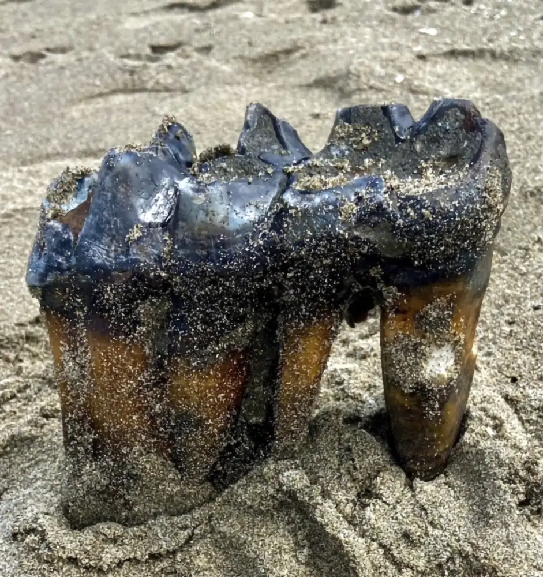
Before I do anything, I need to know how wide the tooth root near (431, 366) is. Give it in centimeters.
3.4 cm

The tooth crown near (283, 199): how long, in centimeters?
16.7 cm

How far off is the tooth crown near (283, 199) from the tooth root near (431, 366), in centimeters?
8.5 cm

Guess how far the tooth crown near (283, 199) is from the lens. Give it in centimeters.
39.5 cm

